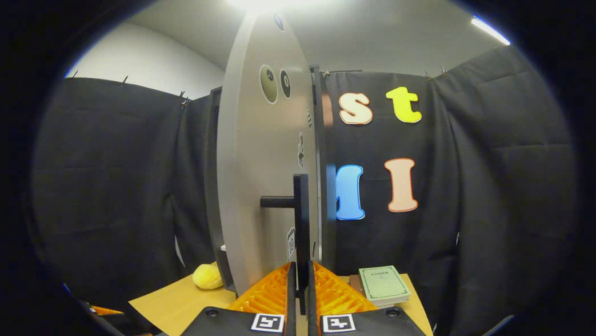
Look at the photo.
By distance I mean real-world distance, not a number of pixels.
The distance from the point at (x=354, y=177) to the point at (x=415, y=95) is 29.0 inches.
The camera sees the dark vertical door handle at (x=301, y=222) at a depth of 4.7 inches.
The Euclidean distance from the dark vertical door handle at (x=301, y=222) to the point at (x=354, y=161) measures 31.6 inches.
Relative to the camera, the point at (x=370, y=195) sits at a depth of 32.6 inches.
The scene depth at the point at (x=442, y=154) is 29.8 inches.
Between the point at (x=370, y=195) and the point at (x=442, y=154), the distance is 19.3 inches.
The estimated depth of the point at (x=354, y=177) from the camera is 33.1 inches.
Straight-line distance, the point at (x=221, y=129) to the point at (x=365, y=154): 33.6 inches.
